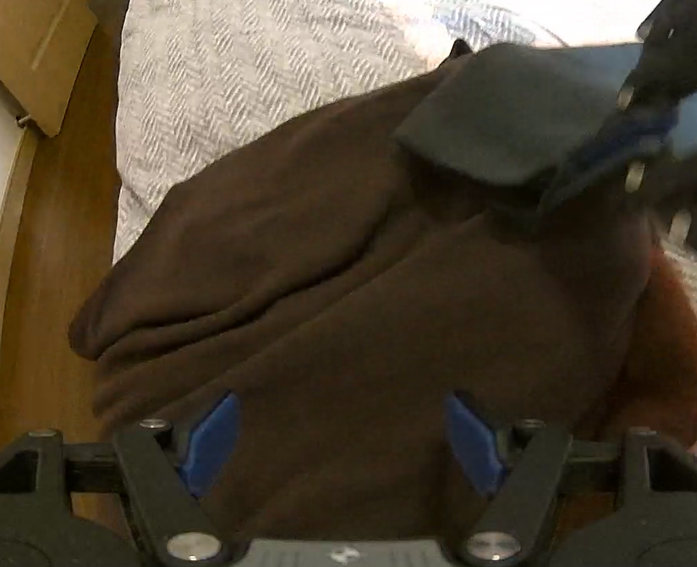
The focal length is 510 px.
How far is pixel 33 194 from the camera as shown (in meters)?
1.37

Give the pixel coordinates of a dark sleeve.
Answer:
(498, 120)

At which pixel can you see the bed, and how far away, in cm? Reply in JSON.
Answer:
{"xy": [286, 11], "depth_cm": 42.2}

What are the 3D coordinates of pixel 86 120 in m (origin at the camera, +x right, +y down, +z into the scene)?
(-0.872, -0.540, 1.480)

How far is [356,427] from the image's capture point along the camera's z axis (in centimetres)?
21.6

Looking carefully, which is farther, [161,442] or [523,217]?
[523,217]

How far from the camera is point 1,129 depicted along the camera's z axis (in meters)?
1.20

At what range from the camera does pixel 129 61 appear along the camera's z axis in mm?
438

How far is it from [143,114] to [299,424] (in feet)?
1.02

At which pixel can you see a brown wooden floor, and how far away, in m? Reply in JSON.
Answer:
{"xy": [40, 209], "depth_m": 1.328}

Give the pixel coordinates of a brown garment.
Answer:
(354, 305)

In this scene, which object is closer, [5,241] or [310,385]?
[310,385]

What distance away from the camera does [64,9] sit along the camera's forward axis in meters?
1.47

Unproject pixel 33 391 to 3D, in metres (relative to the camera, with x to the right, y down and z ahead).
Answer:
(-0.754, 0.260, 1.039)

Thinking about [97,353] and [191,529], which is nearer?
[191,529]

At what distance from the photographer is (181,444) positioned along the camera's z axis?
9.7 cm

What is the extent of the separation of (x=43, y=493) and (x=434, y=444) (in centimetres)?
16.5

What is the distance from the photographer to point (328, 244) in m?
0.25

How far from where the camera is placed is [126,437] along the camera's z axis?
9.3 cm

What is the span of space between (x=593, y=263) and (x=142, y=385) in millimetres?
231

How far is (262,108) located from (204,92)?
0.06m
